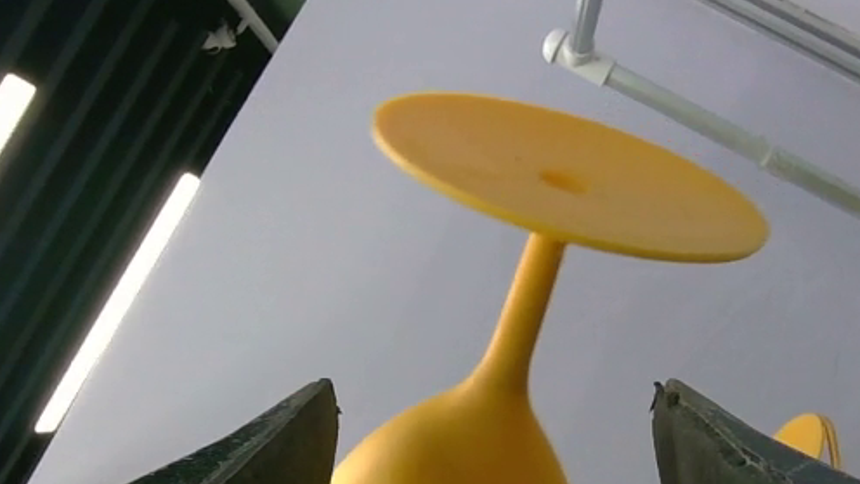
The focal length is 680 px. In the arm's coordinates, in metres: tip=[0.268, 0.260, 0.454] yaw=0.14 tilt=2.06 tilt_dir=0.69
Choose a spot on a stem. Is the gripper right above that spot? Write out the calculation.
Stem: pixel (507, 361)
Spot straight below the gripper: (492, 401)
Gap right in the picture: about 0.008 m
Gap up in the picture: about -0.007 m (measured parallel to the ground, though from here the point appears above the landing spot)
Picture right, in the arm's axes = (cos(yaw), sin(yaw)) = (cos(0.14), sin(0.14)) = (0.990, 0.140)
Picture up, in the arm's axes = (-sin(yaw), cos(yaw)) = (-0.140, 0.990)
Move = gap right * picture right + gap up * picture up = 0.008 * (0.990, 0.140) + (-0.007) * (-0.140, 0.990) = (0.009, -0.006) m
Goal = tip + move = (0.268, 0.260) + (0.009, -0.006) = (0.277, 0.254) m
Length of the move = sqrt(0.009^2 + (-0.006)^2) = 0.011 m
Lined up (within 0.02 m)? 0.011 < 0.02, so yes
